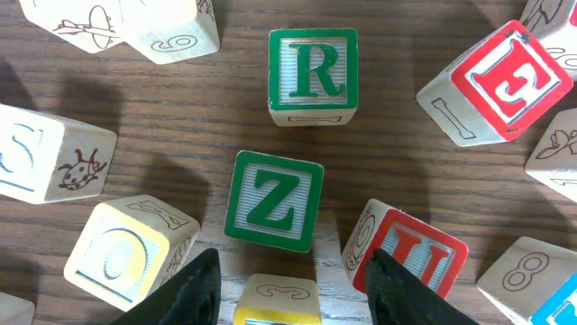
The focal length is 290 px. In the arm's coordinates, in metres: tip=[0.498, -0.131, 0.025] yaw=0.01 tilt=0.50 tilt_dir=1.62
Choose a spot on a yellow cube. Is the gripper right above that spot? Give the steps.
Yellow cube: pixel (139, 234)
Spot straight below the gripper: (289, 244)
Offset right in the image ≈ -0.050 m
Offset up in the image ≈ 0.009 m
Image right, in the arm's axes = (cos(yaw), sin(yaw)) = (cos(0.01), sin(0.01)) = (1.000, 0.010)
Image up, in the arm's axes = (-sin(yaw), cos(yaw)) = (-0.010, 1.000)
Move = offset right × image right + offset up × image up = -0.050 × (1.000, 0.010) + 0.009 × (-0.010, 1.000) = (-0.050, 0.008) m
New position = tip + move = (0.498, -0.131) + (-0.050, 0.008) = (0.448, -0.123) m
Distance to move = √((-0.050)² + 0.008²) = 0.051 m
Lined up (within 0.02 m)? 0.051 ≥ 0.02, so no
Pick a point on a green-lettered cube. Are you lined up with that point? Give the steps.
Green-lettered cube: pixel (277, 181)
Spot straight below the gripper: (289, 244)
Offset right in the image ≈ -0.004 m
Offset up in the image ≈ 0.027 m
Image right, in the arm's axes = (cos(yaw), sin(yaw)) = (cos(0.01), sin(0.01)) = (1.000, 0.010)
Image up, in the arm's axes = (-sin(yaw), cos(yaw)) = (-0.010, 1.000)
Move = offset right × image right + offset up × image up = -0.004 × (1.000, 0.010) + 0.027 × (-0.010, 1.000) = (-0.004, 0.027) m
New position = tip + move = (0.498, -0.131) + (-0.004, 0.027) = (0.494, -0.104) m
Distance to move = √((-0.004)² + 0.027²) = 0.027 m
Lined up (within 0.02 m)? 0.027 ≥ 0.02, so no
